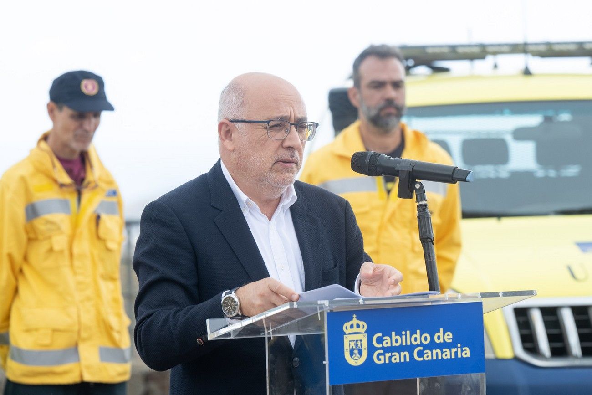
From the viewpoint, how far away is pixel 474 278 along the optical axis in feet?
29.8

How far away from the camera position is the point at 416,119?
10934 millimetres

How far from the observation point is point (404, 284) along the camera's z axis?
29.6 ft

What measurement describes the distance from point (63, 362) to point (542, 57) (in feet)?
16.8

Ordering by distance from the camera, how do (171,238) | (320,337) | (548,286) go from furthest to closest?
1. (548,286)
2. (171,238)
3. (320,337)

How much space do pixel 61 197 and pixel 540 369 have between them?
108 inches

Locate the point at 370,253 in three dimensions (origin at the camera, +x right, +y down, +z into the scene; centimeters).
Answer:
(39, 30, 892)

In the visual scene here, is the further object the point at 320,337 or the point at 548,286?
the point at 548,286

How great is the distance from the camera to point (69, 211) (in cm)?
926

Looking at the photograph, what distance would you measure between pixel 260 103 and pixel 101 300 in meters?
3.74

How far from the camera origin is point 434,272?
16.8 feet

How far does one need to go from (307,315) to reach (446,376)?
59 cm

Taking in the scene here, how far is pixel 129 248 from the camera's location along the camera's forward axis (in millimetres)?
15449

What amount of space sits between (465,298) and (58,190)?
4.78 m

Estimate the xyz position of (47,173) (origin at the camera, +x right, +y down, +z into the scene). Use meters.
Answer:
(-1.35, -0.13, 9.21)

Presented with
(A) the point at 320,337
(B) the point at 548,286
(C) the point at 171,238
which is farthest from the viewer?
(B) the point at 548,286

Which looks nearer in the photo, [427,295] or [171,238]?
[427,295]

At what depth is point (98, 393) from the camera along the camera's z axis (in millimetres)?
9107

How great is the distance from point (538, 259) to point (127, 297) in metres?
6.89

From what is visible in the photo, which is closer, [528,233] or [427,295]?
[427,295]

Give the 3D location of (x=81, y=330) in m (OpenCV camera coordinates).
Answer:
(-1.14, 0.71, 9.03)

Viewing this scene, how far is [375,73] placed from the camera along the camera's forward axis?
9.62 metres

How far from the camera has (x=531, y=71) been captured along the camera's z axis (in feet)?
38.0
